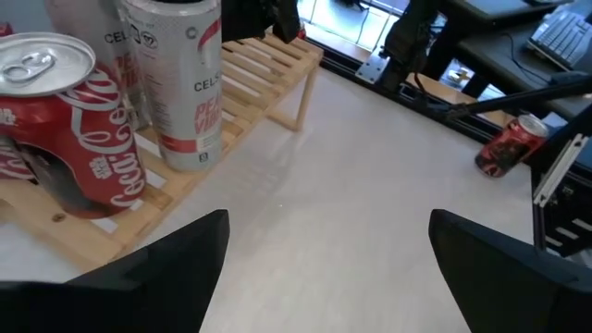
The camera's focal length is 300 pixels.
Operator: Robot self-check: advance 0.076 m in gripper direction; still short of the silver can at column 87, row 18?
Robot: yep
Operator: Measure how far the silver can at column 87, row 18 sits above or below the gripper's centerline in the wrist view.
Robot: up by 0.083 m
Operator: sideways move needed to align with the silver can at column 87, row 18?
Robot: left by 0.153 m
